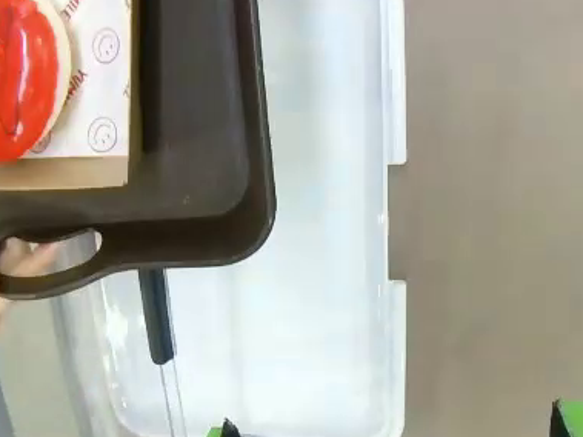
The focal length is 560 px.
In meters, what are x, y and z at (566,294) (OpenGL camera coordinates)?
(0.246, -0.066, -0.453)

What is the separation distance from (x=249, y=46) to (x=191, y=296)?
12.93 inches

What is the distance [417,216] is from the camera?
46.7 cm

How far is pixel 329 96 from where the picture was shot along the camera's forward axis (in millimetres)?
453

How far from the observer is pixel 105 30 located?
0.840ft

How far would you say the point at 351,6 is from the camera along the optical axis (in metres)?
0.433

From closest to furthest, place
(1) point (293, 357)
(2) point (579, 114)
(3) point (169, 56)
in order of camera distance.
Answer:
(3) point (169, 56) → (2) point (579, 114) → (1) point (293, 357)

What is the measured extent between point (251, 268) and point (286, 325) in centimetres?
6.2

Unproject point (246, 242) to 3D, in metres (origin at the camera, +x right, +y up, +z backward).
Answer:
(-0.021, -0.011, -0.255)

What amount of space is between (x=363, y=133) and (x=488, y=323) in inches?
8.01

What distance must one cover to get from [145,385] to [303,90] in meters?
0.338

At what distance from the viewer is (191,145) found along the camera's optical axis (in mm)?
262

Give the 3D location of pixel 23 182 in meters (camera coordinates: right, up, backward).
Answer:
(-0.148, 0.022, -0.284)

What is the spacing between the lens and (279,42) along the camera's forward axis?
0.452m

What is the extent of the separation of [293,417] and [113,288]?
21.9 cm

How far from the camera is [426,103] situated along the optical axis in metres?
0.447

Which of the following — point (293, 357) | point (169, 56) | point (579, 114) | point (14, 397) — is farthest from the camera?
point (14, 397)

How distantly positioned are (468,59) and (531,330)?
0.811ft

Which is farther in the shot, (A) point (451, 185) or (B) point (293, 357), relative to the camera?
(B) point (293, 357)

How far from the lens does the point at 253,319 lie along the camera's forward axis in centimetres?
51.1

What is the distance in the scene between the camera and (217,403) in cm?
53.5

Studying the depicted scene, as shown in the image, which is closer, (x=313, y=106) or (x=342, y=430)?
(x=313, y=106)
